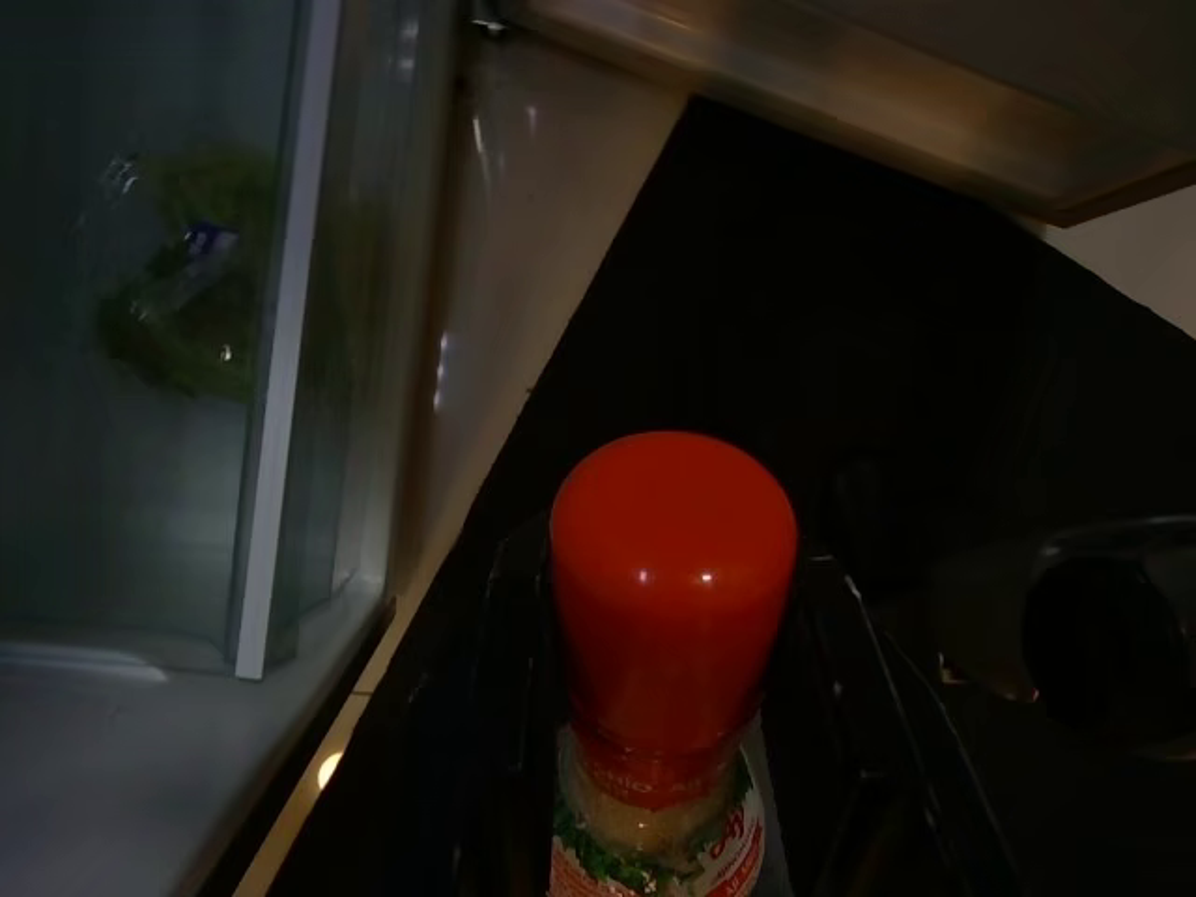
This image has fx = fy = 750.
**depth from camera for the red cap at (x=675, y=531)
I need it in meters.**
0.072 meters.

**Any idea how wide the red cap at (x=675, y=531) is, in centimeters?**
2.2 centimeters.

